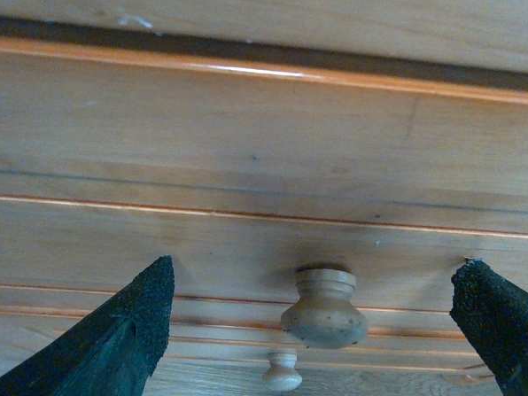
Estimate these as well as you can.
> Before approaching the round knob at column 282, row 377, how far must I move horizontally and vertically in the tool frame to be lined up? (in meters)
left 0.01 meters and down 0.14 meters
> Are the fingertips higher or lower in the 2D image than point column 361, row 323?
higher
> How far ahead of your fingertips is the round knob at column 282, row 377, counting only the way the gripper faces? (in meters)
0.05 meters
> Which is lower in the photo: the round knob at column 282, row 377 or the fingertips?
the round knob at column 282, row 377
